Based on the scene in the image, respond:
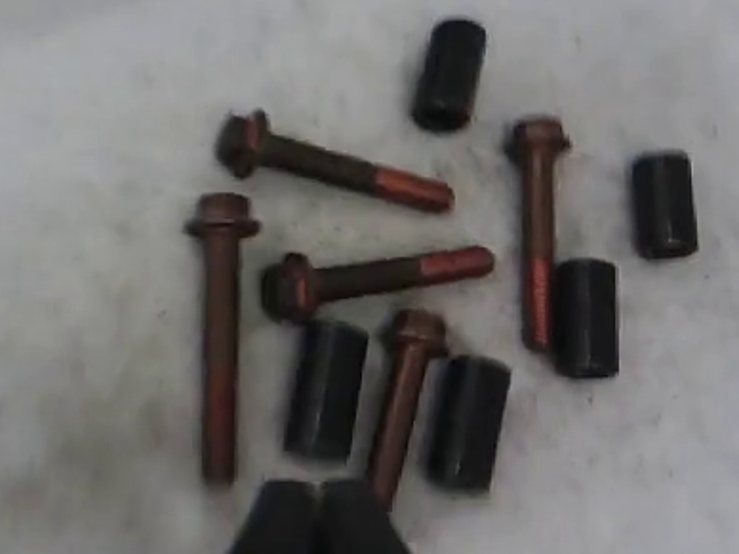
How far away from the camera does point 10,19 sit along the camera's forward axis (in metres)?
0.23

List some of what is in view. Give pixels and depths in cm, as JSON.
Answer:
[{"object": "bolt", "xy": [400, 408], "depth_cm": 24.3}]

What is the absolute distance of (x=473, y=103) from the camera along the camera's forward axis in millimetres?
280

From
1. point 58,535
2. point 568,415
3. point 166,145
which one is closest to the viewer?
point 58,535

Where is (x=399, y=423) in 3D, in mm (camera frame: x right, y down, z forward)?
(8, 38, 242)

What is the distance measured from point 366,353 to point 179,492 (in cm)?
6.1

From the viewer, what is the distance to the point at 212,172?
0.812 feet

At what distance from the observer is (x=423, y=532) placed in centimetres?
24.8

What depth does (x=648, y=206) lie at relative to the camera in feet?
1.00

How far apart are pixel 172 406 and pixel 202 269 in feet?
0.12

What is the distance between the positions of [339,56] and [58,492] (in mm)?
145

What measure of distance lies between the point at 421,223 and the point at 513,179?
37mm

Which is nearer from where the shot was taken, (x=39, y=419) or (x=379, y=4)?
(x=39, y=419)

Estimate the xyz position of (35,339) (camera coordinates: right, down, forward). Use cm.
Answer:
(-7.9, 1.5, 21.6)

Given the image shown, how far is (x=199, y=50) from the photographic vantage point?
25.5 centimetres

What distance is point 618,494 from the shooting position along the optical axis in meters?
0.28

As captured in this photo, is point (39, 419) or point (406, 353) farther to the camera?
point (406, 353)

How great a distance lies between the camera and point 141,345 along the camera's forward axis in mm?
227
